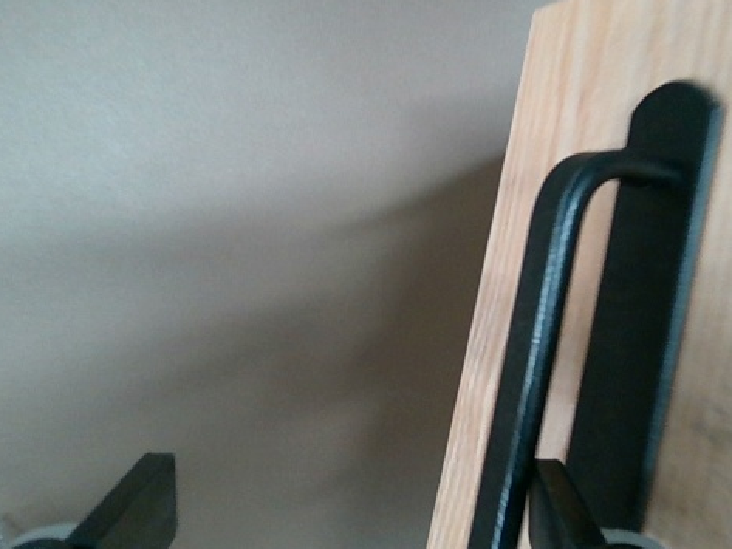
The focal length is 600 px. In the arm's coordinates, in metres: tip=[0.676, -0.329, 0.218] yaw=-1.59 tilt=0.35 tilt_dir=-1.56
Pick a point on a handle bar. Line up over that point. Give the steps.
Handle bar: at (528, 390)
Going straight down, the gripper lands at: (247, 277)
Error right in the image ≈ 0.032 m
Error up in the image ≈ 0.024 m (measured in the arm's xy plane; from this camera angle, the point appears below the landing spot)
Image right, in the arm's axes = (cos(yaw), sin(yaw)) = (cos(-1.59), sin(-1.59)) = (-0.019, -1.000)
Image up, in the arm's axes = (-sin(yaw), cos(yaw)) = (1.000, -0.019)
Move = error right * image right + error up * image up = 0.032 * (-0.019, -1.000) + 0.024 * (1.000, -0.019) = (0.023, -0.032) m
Target = tip + move = (0.676, -0.329) + (0.023, -0.032) = (0.699, -0.361) m
Length of the move = sqrt(0.023^2 + (-0.032)^2) = 0.039 m
Already lined up (within 0.02 m)? 0.039 >= 0.02, so no
